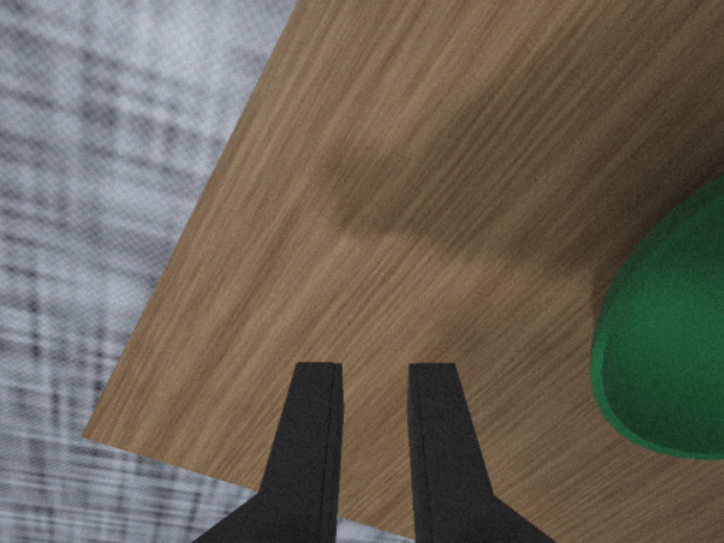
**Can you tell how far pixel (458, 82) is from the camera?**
115 mm

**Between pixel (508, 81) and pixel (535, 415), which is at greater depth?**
pixel (535, 415)

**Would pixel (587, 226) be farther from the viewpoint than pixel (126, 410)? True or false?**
false

